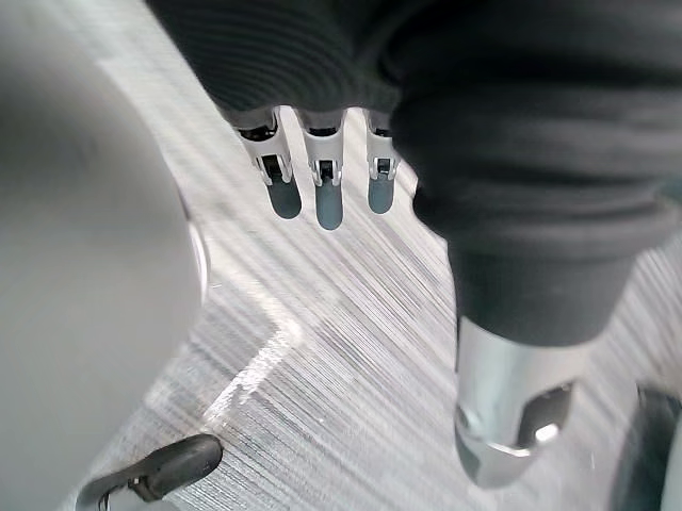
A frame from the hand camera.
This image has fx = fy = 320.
between the spot at pixel (454, 478) and the spot at pixel (633, 294) which is further from camera
A: the spot at pixel (454, 478)
B: the spot at pixel (633, 294)
=> B: the spot at pixel (633, 294)
Tell me the distance from the viewpoint to the spot at pixel (494, 160).
A: 5.3 centimetres
B: 2.9 centimetres
=> A: 5.3 centimetres
Camera-to-spot at pixel (579, 355) range?
A: 13.7 centimetres
B: 6.7 centimetres
C: 56.7 centimetres
D: 27.8 centimetres
=> B: 6.7 centimetres
Q: distance between the spot at pixel (447, 463) and the spot at pixel (454, 478)?
A: 2.7 centimetres
B: 3.9 centimetres
=> B: 3.9 centimetres
depth of the spot at pixel (659, 380)
A: 116.5 centimetres
B: 65.8 centimetres
=> A: 116.5 centimetres
Along the viewing direction, how far away is the spot at pixel (447, 463)?
A: 136.7 centimetres
B: 69.0 centimetres
=> B: 69.0 centimetres
please estimate depth for the spot at pixel (618, 22)
A: 8.2 centimetres
B: 3.8 centimetres
C: 17.5 centimetres
=> B: 3.8 centimetres
